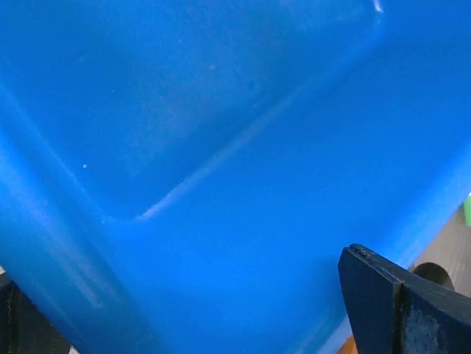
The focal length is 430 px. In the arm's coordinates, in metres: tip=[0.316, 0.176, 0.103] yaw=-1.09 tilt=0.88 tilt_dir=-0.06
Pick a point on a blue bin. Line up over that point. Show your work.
Blue bin: pixel (176, 124)
Where the gripper would land: (135, 216)
Gap right in the picture ≈ 0.025 m
Gap up in the picture ≈ 0.046 m
Picture right, in the arm's axes = (cos(yaw), sin(yaw)) = (cos(-1.09), sin(-1.09)) = (0.462, -0.887)
Picture up, in the arm's axes = (-sin(yaw), cos(yaw)) = (0.887, 0.462)
Move = gap right * picture right + gap up * picture up = 0.025 * (0.462, -0.887) + 0.046 * (0.887, 0.462) = (0.052, -0.001) m
Target = tip + move = (0.316, 0.176) + (0.052, -0.001) = (0.368, 0.175) m
Distance to move = sqrt(0.052^2 + (-0.001)^2) = 0.052 m
Lined up already (within 0.02 m)? 0.052 >= 0.02, so no
